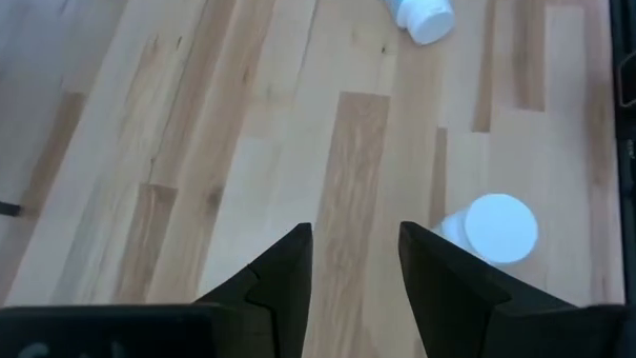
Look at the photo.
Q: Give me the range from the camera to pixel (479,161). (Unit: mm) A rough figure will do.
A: about 282 millimeters
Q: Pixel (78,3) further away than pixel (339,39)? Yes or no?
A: yes
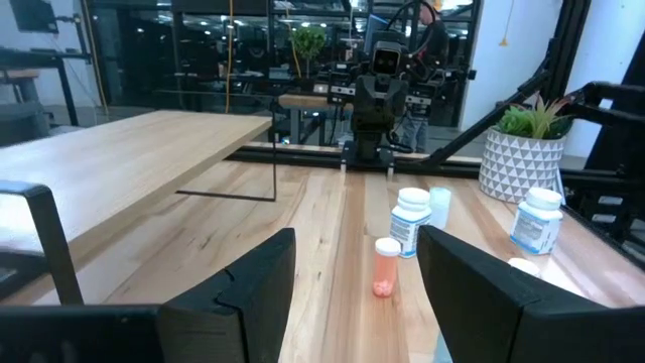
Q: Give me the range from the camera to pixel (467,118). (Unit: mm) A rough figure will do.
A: about 3870 millimeters
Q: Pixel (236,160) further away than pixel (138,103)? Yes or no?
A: no
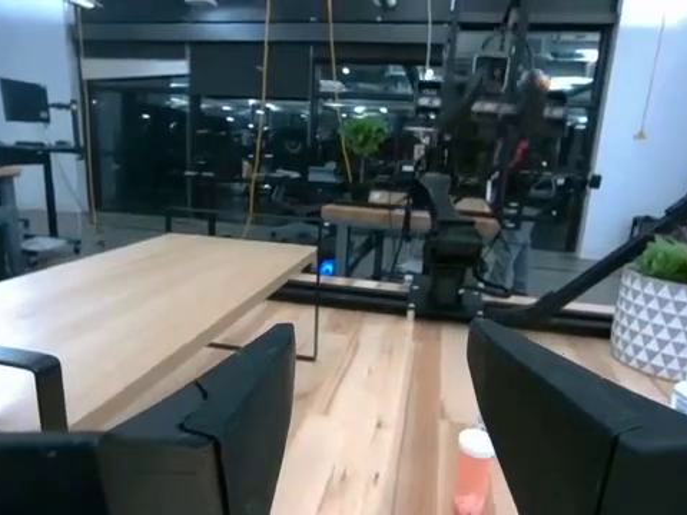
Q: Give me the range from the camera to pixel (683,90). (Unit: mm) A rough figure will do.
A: about 3486 millimeters
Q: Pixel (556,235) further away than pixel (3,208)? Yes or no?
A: yes
